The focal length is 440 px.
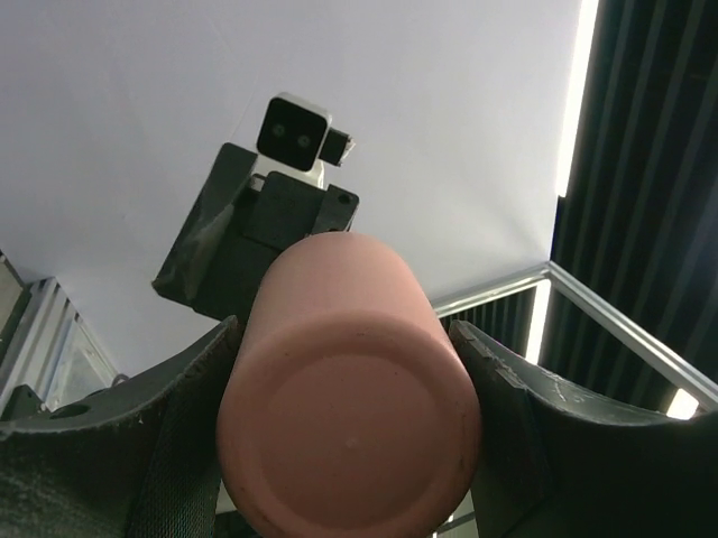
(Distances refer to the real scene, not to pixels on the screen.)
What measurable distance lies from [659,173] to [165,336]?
2.238 m

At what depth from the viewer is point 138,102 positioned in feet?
1.895

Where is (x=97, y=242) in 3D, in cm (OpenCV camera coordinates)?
(-39.7, -4.3, 65.9)

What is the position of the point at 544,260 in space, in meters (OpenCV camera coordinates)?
(0.427, -0.025, 1.017)

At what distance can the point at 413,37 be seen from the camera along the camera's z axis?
2.130ft

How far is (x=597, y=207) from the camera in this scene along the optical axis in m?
2.469

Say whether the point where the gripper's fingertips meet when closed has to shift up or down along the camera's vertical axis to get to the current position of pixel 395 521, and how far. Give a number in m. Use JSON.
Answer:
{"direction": "down", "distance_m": 0.037}

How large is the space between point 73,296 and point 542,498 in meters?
0.789

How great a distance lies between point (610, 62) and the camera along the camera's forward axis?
7.025 feet

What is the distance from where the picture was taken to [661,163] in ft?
6.639

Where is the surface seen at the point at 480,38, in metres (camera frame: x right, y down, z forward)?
(0.189, -0.365, 0.684)

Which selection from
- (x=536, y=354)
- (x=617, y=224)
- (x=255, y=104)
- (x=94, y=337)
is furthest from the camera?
(x=536, y=354)

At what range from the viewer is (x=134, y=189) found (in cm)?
63.6

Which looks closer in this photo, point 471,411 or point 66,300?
point 471,411

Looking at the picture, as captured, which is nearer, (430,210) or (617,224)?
(430,210)

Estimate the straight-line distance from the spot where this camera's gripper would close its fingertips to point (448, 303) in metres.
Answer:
0.832

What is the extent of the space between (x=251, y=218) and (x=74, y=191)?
1.658ft

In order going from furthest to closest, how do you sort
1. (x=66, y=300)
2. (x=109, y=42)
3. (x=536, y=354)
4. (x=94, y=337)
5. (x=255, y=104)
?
1. (x=536, y=354)
2. (x=94, y=337)
3. (x=66, y=300)
4. (x=255, y=104)
5. (x=109, y=42)

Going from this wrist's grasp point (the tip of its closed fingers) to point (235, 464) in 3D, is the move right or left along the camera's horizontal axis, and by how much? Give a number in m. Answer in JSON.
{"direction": "left", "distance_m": 0.023}

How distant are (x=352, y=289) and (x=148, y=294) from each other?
71.9 cm

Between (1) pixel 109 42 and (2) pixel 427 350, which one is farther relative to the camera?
(1) pixel 109 42

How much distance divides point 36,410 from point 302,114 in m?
0.478

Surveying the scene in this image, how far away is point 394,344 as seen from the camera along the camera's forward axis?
0.308 ft

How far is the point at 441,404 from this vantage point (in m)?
0.095

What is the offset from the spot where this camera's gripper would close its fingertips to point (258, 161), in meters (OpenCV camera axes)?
(-0.061, -0.087, 0.127)

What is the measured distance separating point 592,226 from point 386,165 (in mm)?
2228

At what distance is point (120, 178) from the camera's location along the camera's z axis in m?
0.622
